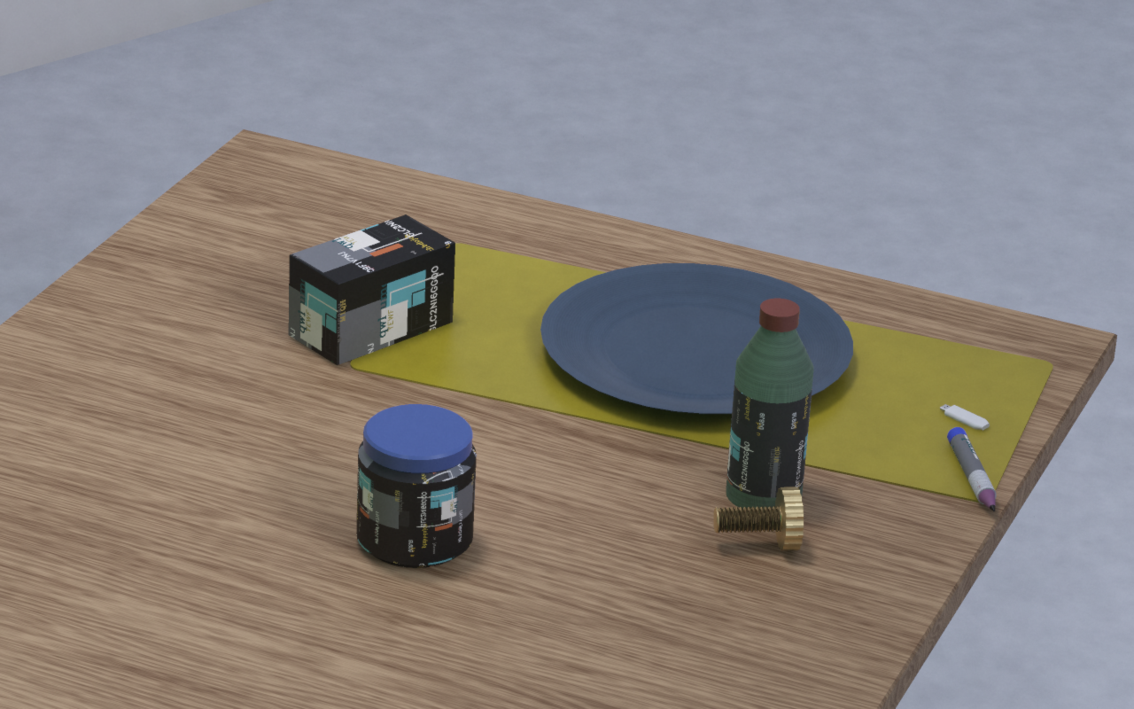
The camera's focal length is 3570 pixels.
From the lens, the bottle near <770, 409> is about 2.71 meters away.
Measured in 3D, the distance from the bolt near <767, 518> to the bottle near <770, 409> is 0.08 meters.
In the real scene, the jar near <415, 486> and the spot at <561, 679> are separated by 0.19 meters, point to point.
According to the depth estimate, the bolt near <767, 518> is 2.70 meters from the camera.
